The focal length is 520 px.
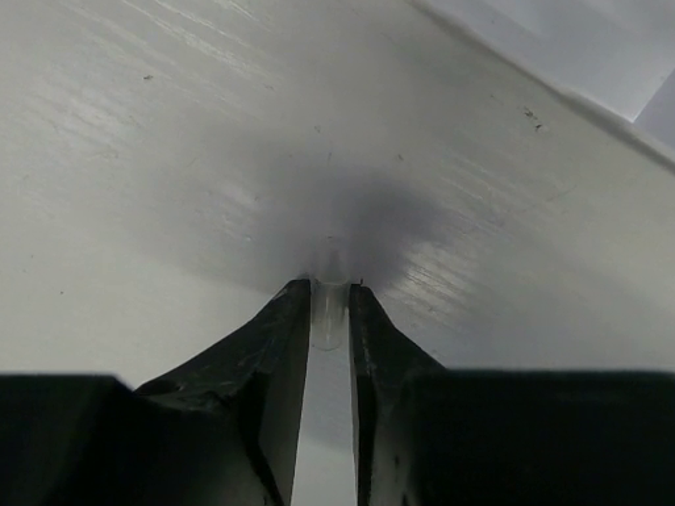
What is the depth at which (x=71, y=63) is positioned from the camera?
0.401 ft

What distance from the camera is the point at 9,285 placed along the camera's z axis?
0.153m

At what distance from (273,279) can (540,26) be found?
0.310 ft

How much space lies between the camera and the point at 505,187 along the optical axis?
135mm

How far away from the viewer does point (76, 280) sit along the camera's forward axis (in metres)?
0.151

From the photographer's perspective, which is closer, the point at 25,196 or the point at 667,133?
the point at 667,133

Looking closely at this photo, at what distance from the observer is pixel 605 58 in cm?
11.7

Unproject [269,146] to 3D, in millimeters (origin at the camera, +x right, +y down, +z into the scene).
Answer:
(-17, -27, 131)

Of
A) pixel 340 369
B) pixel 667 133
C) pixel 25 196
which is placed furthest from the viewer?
pixel 340 369

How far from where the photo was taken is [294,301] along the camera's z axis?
0.128 m

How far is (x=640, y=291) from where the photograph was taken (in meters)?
0.150

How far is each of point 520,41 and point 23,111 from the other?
12.1 centimetres

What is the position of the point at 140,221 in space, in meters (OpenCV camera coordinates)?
(-0.054, -0.009, 0.142)

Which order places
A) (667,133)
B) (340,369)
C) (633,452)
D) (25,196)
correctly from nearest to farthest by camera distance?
(633,452), (667,133), (25,196), (340,369)

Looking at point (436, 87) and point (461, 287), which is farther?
point (461, 287)

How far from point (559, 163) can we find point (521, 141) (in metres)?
0.012

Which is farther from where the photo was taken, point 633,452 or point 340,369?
point 340,369

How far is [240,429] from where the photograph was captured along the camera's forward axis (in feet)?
0.268

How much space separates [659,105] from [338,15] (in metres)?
0.079

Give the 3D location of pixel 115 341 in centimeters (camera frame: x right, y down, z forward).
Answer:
(-6.9, 2.7, 16.2)

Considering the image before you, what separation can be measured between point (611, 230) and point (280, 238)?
0.300 ft

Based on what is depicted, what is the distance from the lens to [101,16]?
117 mm

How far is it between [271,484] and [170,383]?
41 mm
